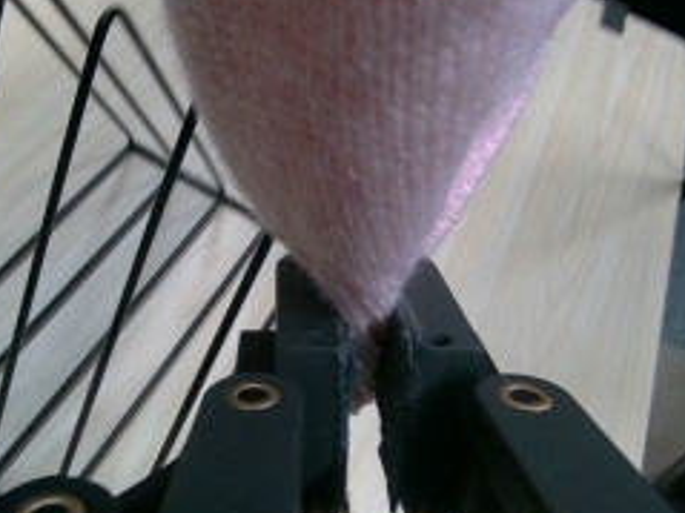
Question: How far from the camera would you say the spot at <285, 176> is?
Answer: 7.9 centimeters

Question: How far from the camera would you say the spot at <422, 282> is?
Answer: 9.8 centimeters

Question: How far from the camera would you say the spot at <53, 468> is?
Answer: 25.9 centimeters

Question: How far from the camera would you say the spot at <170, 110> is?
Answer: 38.4 centimeters

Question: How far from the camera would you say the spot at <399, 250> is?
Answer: 8.5 centimeters

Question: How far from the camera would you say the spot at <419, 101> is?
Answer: 6.9 centimeters

